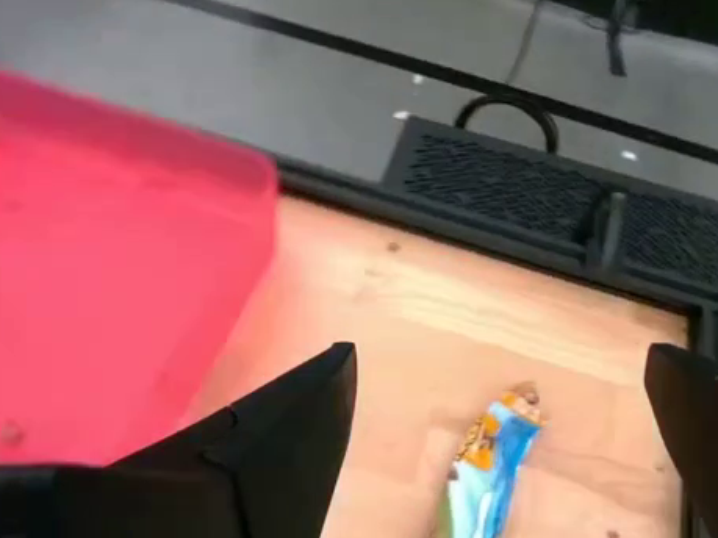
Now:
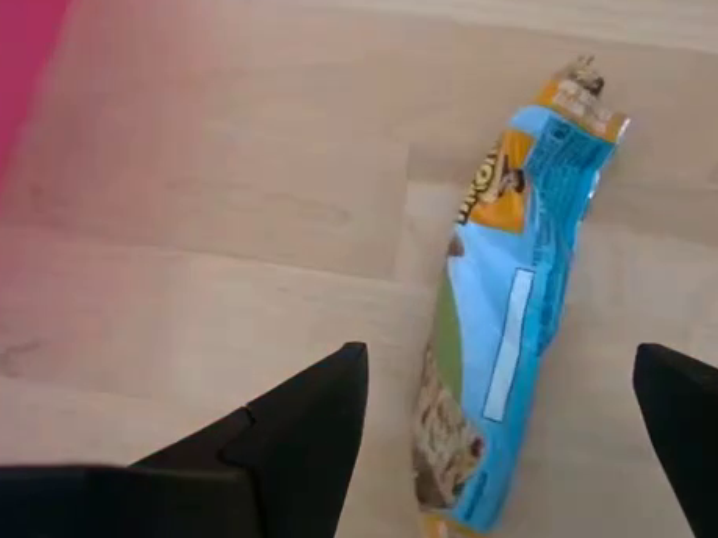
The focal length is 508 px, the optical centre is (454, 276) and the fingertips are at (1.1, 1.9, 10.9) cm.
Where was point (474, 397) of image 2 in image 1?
out of view
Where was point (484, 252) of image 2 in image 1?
[468, 479]
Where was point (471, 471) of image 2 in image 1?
out of view
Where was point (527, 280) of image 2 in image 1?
[489, 498]
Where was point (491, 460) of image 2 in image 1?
out of view
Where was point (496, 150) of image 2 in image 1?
[480, 421]
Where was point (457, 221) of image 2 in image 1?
[455, 459]
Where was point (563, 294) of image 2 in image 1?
[508, 509]
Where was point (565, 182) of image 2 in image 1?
[514, 446]
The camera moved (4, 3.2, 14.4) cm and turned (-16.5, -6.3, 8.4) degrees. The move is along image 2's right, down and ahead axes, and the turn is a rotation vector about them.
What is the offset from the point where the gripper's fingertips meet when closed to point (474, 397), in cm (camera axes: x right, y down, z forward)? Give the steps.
In image 1: out of view, so can't triangulate
Depth: about 12.8 cm
Right of the camera = (x - centre x) * depth / focal length = (474 - 454) * 12.8 / 508 = 0.5 cm
Down from the camera = (y - centre y) * depth / focal length = (397 - 276) * 12.8 / 508 = 3.0 cm
Offset = (right, down, depth) - fingertips = (0.5, 3.0, 12.8) - (1.1, 1.9, 10.9) = (-0.6, 1.1, 1.9) cm
Between the fingers? maybe
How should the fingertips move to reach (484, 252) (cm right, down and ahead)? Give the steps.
In image 1: (468, 479)
Lens distortion: too large to triangulate
Depth: about 14.0 cm
Right of the camera = (x - centre x) * depth / focal length = (484 - 454) * 14.0 / 508 = 0.8 cm
Down from the camera = (y - centre y) * depth / focal length = (252 - 276) * 14.0 / 508 = -0.7 cm
Offset = (right, down, depth) - fingertips = (0.8, -0.7, 14.0) - (1.1, 1.9, 10.9) = (-0.3, -2.6, 3.1) cm
Between the fingers? no
